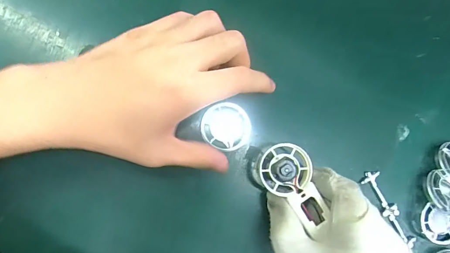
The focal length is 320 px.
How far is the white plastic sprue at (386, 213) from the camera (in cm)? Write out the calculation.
Edges: (365, 172), (414, 245)
Real size: about 7.6 cm
Size in the image = sqrt((414 - 365)^2 + (245 - 172)^2) = 88 px
Distance from the camera = focal length * real size / size in the image = 320 * 7.6 / 88 = 27.6 cm
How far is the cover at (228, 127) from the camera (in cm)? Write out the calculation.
Edges: (199, 126), (251, 126)
Real size: about 4.2 cm
Size in the image = 251 - 199 = 52 px
Distance from the camera = focal length * real size / size in the image = 320 * 4.2 / 52 = 25.8 cm
